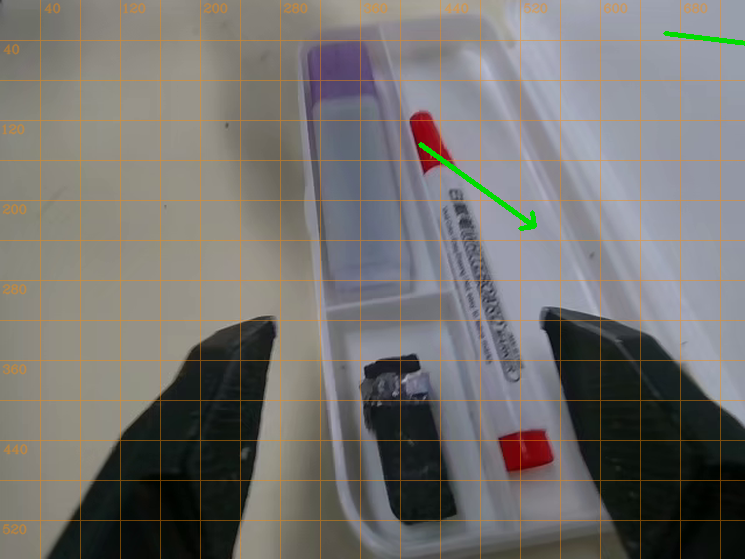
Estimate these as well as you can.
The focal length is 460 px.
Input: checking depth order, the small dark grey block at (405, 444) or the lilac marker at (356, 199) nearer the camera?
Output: small dark grey block
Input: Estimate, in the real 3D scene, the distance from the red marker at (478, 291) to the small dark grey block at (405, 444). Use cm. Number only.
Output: 5.0
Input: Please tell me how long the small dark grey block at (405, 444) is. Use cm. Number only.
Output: 4.3
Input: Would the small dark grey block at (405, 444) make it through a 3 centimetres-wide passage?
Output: Yes
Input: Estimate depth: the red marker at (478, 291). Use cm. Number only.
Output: 14.0
